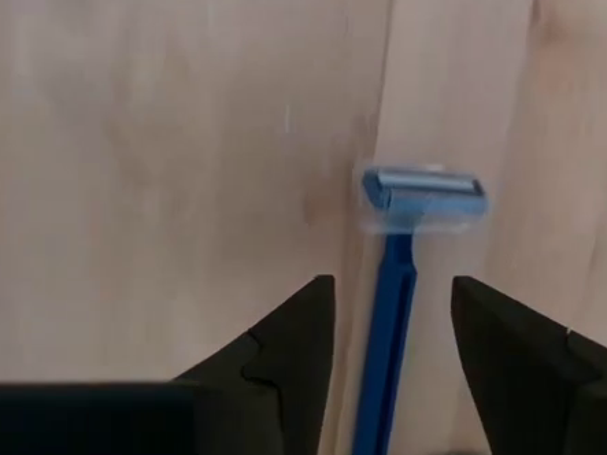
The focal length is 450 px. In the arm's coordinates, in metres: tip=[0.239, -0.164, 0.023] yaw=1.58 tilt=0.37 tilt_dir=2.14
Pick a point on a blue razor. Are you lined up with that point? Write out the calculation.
Blue razor: pixel (403, 246)
Spot straight below the gripper: (354, 266)
Error right in the picture ≈ 0.016 m
Error up in the picture ≈ 0.006 m
Picture right, in the arm's axes = (cos(yaw), sin(yaw)) = (cos(1.58), sin(1.58)) = (-0.009, 1.000)
Picture up, in the arm's axes = (-sin(yaw), cos(yaw)) = (-1.000, -0.009)
Move = error right · picture right + error up · picture up = 0.016 · (-0.009, 1.000) + 0.006 · (-1.000, -0.009) = (-0.006, 0.016) m
Goal = tip + move = (0.239, -0.164) + (-0.006, 0.016) = (0.233, -0.148) m
Length of the move = √((-0.006)² + 0.016²) = 0.017 m
Lined up (within 0.02 m)? 0.017 < 0.02, so yes
